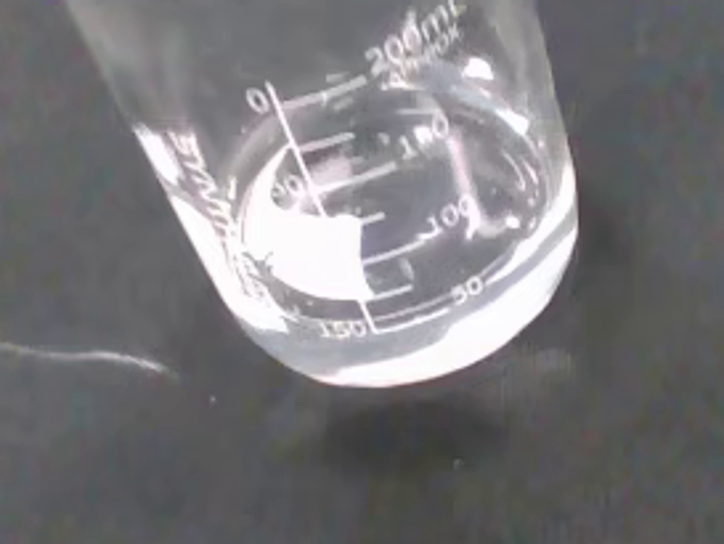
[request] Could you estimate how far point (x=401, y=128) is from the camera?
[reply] 22.9 cm
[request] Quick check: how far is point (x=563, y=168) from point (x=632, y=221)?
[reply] 1.8 cm
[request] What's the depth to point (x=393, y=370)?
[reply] 26.5 cm
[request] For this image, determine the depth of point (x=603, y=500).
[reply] 24.7 cm
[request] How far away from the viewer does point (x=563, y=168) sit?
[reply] 26.9 cm
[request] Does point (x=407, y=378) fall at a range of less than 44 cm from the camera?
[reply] yes
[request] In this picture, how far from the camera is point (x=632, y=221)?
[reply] 27.9 cm
